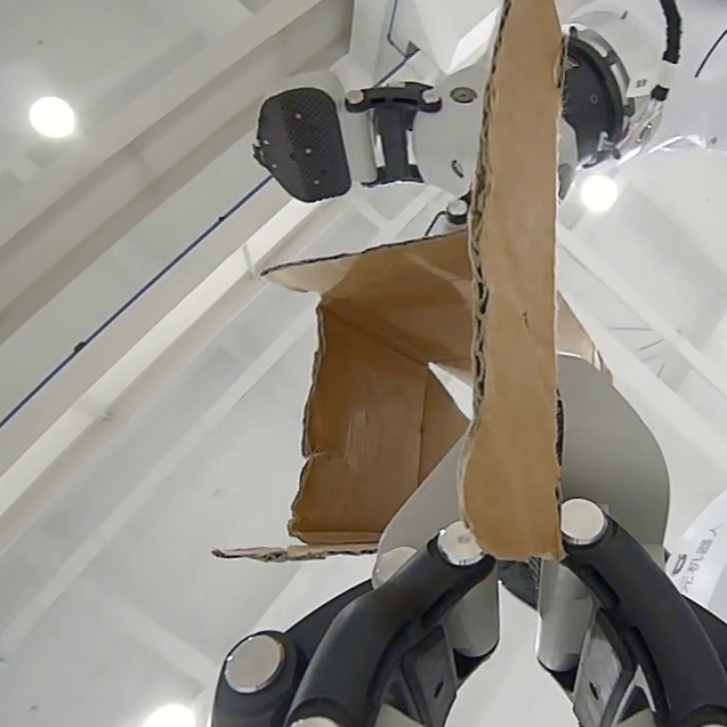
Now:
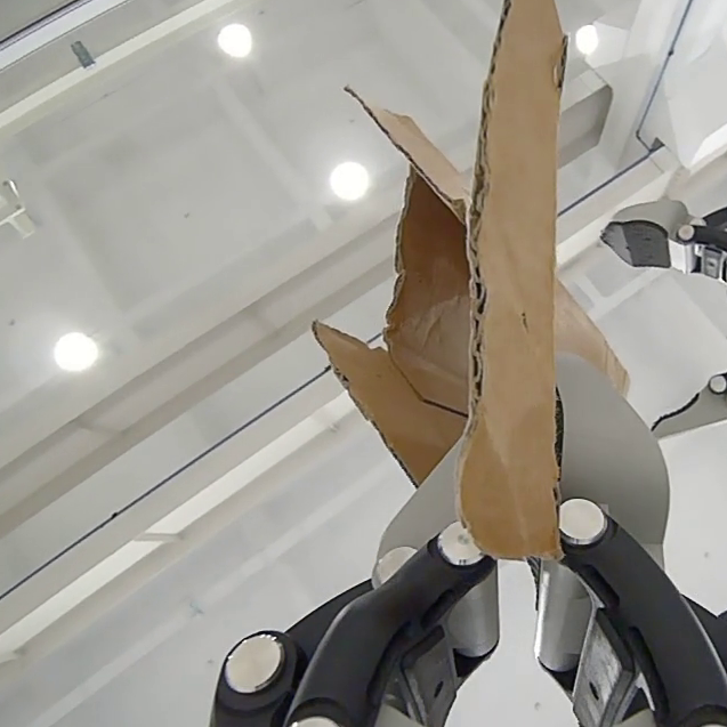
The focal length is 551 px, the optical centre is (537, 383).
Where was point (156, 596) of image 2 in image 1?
out of view
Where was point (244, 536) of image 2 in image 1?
[28, 565]
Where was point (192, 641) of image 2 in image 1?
[5, 692]
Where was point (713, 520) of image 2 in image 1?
hidden
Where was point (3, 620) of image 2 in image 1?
out of view
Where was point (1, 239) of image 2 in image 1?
out of view
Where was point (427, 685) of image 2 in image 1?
on the gripper
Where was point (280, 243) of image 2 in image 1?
out of view
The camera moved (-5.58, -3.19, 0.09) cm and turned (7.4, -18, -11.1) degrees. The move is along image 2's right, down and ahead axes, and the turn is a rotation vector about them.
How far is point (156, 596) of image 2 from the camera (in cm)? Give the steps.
Same point in image 1: out of view, so can't triangulate
Depth by eye ≈ 377.0 cm
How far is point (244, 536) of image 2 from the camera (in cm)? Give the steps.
Same point in image 1: (28, 565)
Lens distortion: too large to triangulate
Depth by eye ≈ 381.0 cm
